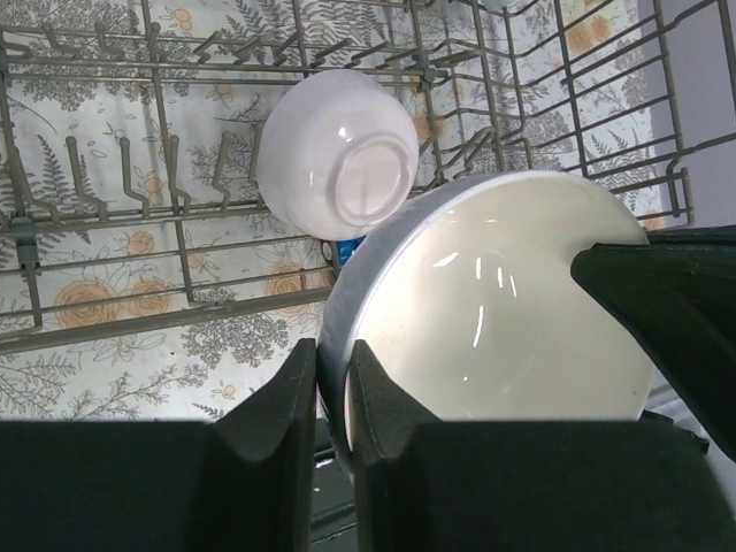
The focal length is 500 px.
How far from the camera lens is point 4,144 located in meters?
0.310

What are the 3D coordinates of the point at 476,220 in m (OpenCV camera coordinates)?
(0.038, -0.019, 0.175)

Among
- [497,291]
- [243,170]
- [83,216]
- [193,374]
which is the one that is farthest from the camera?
[243,170]

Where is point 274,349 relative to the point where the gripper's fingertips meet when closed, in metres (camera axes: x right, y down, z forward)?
(-0.065, 0.038, 0.240)

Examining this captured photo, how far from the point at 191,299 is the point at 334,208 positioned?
138mm

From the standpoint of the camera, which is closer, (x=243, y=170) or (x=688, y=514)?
(x=688, y=514)

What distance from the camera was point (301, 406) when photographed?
0.303 ft

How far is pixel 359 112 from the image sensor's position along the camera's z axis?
288mm

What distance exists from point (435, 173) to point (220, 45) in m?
0.214

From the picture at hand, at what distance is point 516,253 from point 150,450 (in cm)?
17.1

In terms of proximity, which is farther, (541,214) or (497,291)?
(497,291)

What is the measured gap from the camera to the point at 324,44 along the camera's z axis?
1.383 feet

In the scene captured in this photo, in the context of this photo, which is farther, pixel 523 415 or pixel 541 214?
pixel 523 415

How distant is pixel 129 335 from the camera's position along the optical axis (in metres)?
0.340

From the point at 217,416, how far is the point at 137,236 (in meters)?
0.146

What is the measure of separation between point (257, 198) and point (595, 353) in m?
0.278

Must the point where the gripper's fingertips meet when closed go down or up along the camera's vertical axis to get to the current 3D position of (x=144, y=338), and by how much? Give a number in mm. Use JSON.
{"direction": "down", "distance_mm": 24}

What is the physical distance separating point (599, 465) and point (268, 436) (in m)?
0.052

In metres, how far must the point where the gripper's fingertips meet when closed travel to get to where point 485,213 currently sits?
0.068

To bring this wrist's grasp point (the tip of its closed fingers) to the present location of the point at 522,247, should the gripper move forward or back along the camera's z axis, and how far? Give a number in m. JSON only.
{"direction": "forward", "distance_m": 0.035}

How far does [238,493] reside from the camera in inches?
1.86

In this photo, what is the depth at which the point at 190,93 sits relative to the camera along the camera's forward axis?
1.206 ft

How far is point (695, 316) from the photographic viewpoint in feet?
0.501

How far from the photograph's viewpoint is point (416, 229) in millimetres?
128

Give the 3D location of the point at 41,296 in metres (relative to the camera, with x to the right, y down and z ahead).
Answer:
(-0.217, 0.013, 0.316)

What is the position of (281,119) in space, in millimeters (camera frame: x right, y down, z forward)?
(-51, -92, 287)

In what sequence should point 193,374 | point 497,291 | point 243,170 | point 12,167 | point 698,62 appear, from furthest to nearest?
point 698,62
point 243,170
point 193,374
point 12,167
point 497,291
